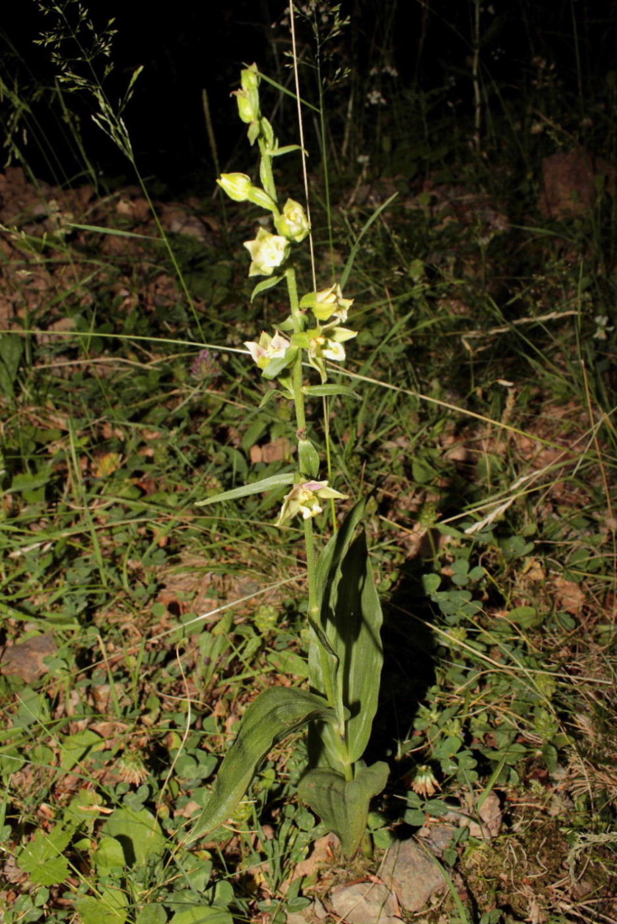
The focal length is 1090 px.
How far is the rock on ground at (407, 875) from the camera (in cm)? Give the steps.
Endpoints: (390, 847), (434, 897)
True size ≈ 3.5 cm
Size in the image = √((434 − 390)² + (897 − 847)²) = 67 px
Distance from the camera = focal length × true size ÷ size in the image = 1090 × 3.5 ÷ 67 = 56.9 cm
